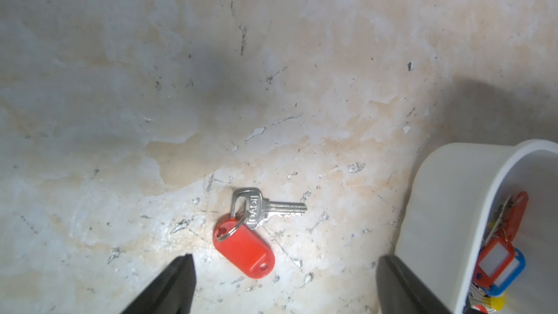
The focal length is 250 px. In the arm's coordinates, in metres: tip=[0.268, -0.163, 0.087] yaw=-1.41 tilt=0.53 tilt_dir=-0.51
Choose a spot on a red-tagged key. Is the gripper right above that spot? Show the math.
Red-tagged key: pixel (241, 247)
Going straight down, the gripper lands at: (256, 200)
Gap right in the image ≈ -0.011 m
Gap up in the image ≈ -0.027 m
Image right, in the arm's axes = (cos(yaw), sin(yaw)) = (cos(-1.41), sin(-1.41)) = (0.160, -0.987)
Image up, in the arm's axes = (-sin(yaw), cos(yaw)) = (0.987, 0.160)
Move = gap right * image right + gap up * image up = -0.011 * (0.160, -0.987) + (-0.027) * (0.987, 0.160) = (-0.028, 0.007) m
Target = tip + move = (0.268, -0.163) + (-0.028, 0.007) = (0.240, -0.156) m
Distance to move = sqrt((-0.028)^2 + 0.007^2) = 0.029 m
Lined up (within 0.02 m)? 0.029 >= 0.02, so no
